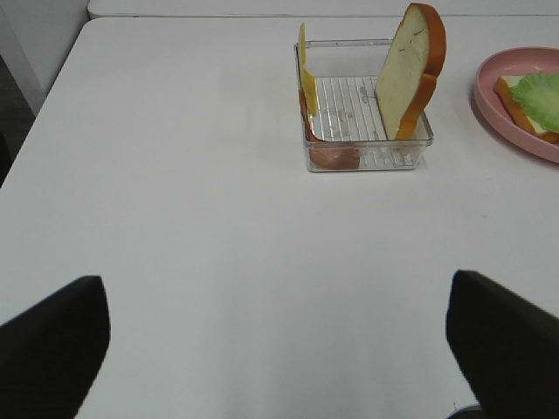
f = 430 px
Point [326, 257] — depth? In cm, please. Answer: 40.6 cm
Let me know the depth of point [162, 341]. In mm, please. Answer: 353 mm
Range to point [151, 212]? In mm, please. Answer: 438 mm
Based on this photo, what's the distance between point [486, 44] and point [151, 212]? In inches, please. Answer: 21.2 in
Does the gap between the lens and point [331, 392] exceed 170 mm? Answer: yes
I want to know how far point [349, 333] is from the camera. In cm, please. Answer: 35.9 cm
